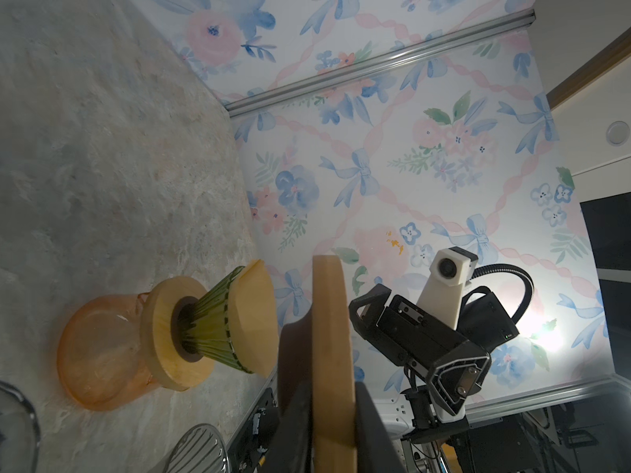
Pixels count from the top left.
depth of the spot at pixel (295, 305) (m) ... 0.848
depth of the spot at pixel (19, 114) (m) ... 0.270
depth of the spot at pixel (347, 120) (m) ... 0.849
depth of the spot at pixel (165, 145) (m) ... 0.484
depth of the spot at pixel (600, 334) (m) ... 0.704
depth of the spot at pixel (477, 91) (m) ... 0.794
